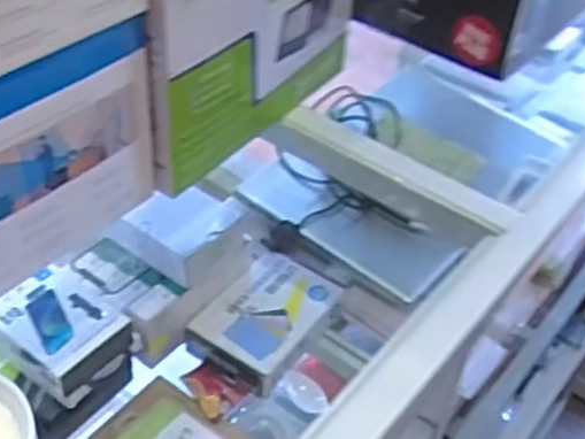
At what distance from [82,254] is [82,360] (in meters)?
0.15

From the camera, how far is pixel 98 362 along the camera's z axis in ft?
2.27

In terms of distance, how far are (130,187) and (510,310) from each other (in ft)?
1.49

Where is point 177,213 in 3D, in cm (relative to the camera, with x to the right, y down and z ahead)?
(-11.4, -0.6, 79.0)

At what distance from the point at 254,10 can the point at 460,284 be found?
0.24 m

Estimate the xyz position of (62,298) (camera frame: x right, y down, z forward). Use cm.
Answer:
(-20.7, 7.1, 71.9)

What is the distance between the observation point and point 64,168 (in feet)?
1.68

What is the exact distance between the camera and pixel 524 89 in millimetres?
1154

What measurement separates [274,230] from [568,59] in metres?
0.59

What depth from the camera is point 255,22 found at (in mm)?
567

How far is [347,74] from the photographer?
3.587 feet

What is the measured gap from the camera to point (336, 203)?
2.988ft

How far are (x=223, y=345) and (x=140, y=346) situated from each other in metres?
0.09

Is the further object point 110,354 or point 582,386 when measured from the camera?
point 582,386

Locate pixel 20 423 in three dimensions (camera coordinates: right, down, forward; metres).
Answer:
(-0.118, 0.089, 0.347)

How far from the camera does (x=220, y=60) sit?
562 mm

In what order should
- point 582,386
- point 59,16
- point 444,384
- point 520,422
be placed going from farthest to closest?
point 582,386
point 520,422
point 444,384
point 59,16

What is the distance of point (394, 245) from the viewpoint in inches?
35.22

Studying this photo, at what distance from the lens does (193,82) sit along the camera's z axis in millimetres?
551

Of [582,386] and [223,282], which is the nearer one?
[223,282]

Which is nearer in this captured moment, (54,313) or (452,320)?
(452,320)

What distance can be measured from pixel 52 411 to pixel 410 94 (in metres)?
0.67

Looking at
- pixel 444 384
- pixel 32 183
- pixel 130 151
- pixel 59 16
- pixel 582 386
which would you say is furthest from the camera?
pixel 582 386
